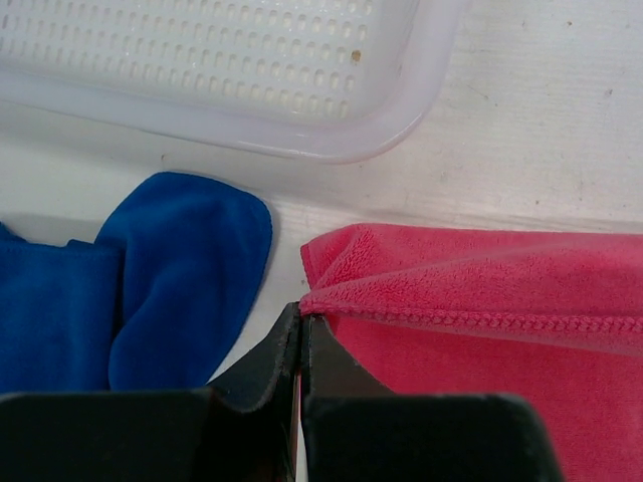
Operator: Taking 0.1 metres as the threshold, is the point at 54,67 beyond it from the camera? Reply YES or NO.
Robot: YES
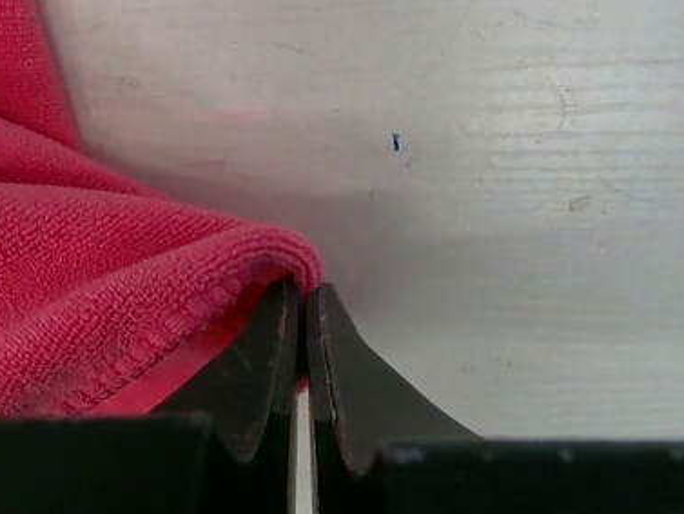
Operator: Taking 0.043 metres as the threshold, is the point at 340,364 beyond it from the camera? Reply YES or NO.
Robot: YES
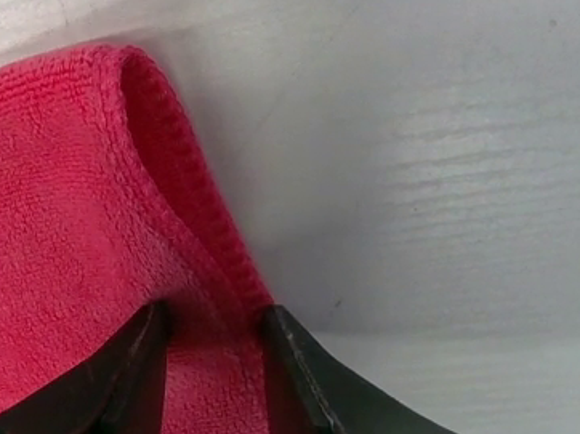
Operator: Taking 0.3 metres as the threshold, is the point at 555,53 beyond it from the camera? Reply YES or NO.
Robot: NO
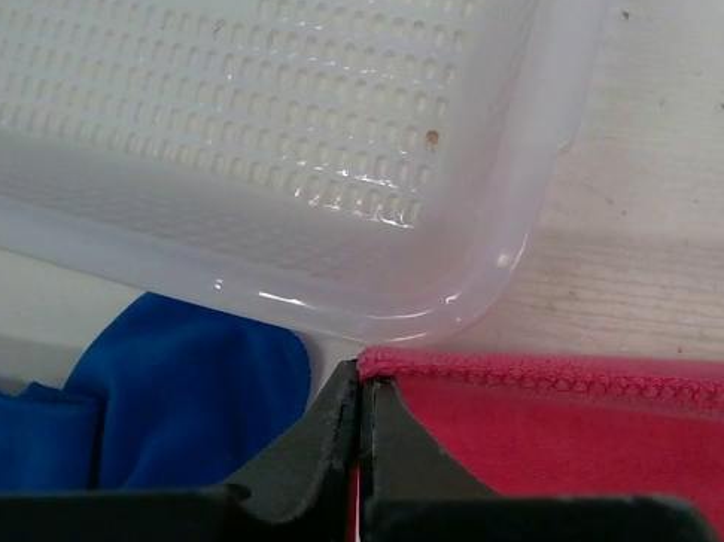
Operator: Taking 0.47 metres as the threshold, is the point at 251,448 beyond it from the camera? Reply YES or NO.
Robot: NO
